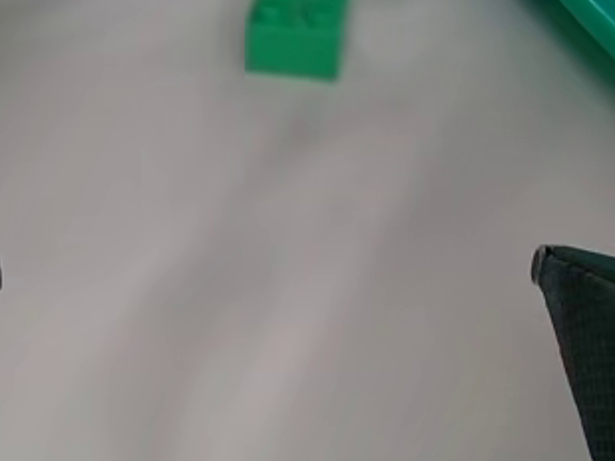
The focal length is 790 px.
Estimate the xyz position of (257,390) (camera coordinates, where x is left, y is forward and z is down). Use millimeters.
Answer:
(12, 182, 37)

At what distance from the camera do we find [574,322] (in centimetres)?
9.8

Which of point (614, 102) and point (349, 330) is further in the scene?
point (614, 102)

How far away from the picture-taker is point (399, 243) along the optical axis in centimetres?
21.5

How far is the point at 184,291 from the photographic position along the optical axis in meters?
0.201

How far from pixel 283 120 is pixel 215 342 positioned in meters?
0.086

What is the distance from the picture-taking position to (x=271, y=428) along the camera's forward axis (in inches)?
6.91

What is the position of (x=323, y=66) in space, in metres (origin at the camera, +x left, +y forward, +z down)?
(-0.005, 0.259, -0.054)

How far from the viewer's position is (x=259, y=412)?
0.584 feet

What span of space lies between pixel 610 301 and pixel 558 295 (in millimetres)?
14

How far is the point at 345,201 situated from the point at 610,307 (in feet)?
0.454

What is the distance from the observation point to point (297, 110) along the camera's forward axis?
0.829 ft

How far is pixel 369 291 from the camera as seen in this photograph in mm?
203

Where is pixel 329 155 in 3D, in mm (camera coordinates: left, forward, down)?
(-6, 238, -23)

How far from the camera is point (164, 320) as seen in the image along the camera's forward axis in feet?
0.638

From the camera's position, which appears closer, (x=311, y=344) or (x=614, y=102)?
(x=311, y=344)

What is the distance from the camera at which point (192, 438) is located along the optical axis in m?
0.173

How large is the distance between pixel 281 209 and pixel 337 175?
21mm

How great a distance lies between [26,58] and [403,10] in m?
0.136

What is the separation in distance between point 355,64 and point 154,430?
147 mm
